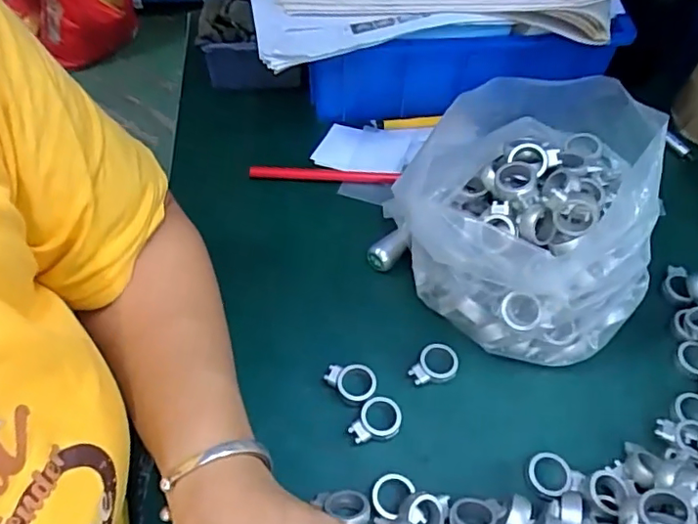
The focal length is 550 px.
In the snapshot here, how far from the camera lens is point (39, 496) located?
0.211m

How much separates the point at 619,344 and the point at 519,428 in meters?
0.107

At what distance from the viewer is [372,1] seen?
1.548ft

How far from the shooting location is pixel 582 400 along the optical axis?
369 mm

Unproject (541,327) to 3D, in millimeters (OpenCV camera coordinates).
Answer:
(119, 41, 342)

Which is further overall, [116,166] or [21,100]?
[116,166]

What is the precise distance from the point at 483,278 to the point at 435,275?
0.156ft

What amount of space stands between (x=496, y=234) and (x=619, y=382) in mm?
136

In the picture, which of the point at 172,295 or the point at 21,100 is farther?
the point at 172,295

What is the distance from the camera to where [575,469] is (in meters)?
0.335

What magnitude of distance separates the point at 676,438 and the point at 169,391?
296mm

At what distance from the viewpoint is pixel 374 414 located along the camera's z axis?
0.353 m

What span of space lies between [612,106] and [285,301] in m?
0.268

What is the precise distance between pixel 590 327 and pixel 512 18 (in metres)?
0.258

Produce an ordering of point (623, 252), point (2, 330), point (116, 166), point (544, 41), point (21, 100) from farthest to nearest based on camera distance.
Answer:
1. point (544, 41)
2. point (623, 252)
3. point (116, 166)
4. point (21, 100)
5. point (2, 330)

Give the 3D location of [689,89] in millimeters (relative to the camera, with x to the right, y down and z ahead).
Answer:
(308, -156, 502)

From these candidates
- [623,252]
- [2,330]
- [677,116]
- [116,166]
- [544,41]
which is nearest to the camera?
[2,330]

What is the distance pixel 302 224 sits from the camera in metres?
0.461

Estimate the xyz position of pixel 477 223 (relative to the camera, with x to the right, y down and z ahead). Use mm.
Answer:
(83, -25, 357)

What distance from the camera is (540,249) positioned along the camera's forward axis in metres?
0.335

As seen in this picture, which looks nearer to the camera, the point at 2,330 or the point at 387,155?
the point at 2,330

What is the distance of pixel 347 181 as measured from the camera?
0.483 m

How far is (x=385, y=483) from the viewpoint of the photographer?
326mm
